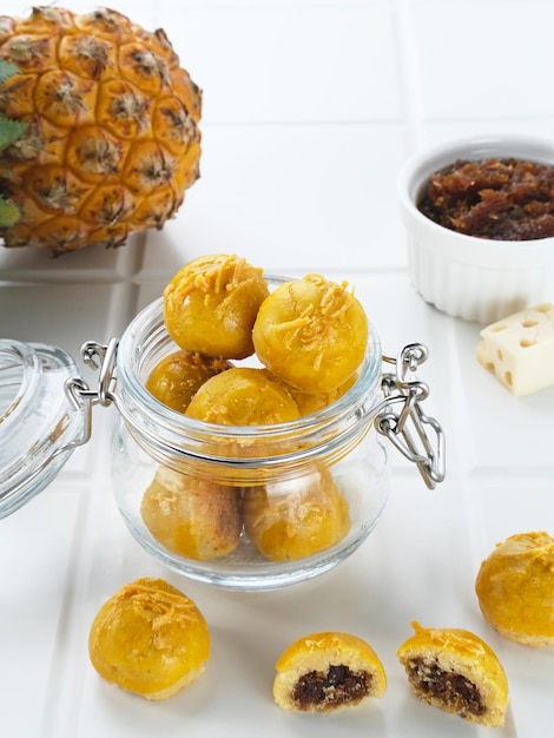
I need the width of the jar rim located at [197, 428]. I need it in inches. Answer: From the image, the width of the jar rim located at [197, 428] is estimated at 2.9 inches.
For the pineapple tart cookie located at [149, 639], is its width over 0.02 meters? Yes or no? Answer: yes
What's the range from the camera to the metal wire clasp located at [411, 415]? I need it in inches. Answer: The camera is separated from the metal wire clasp located at [411, 415] by 19.7 inches.
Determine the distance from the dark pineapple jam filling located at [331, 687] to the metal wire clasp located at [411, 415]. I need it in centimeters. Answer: distance from the dark pineapple jam filling located at [331, 687] to the metal wire clasp located at [411, 415] is roughly 8.3 centimeters
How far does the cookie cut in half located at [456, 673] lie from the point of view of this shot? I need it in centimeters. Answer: From where the picture was taken, the cookie cut in half located at [456, 673] is about 47.2 centimeters away.
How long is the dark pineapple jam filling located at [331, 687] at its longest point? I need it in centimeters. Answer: At full length, the dark pineapple jam filling located at [331, 687] measures close to 2.2 centimeters.
